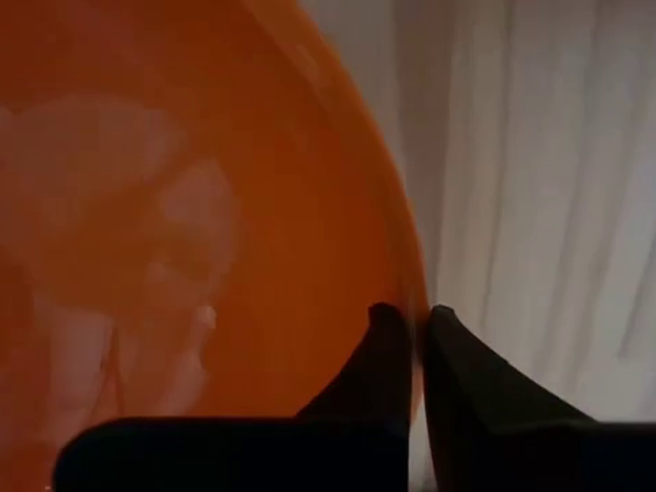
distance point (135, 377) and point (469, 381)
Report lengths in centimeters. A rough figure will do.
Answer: 15 cm
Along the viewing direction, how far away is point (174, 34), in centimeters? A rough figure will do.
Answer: 13 cm
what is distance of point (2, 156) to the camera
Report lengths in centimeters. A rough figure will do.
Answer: 16 cm
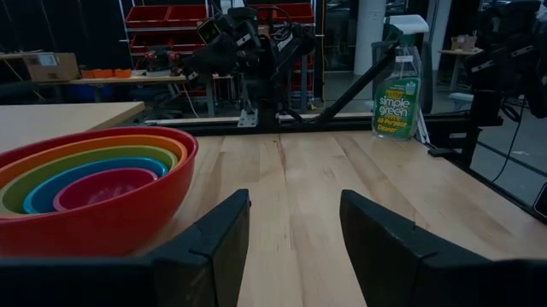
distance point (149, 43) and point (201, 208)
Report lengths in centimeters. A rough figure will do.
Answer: 513 cm
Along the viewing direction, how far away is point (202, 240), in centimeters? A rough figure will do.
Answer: 7 cm
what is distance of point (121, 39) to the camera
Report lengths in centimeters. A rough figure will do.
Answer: 474 cm
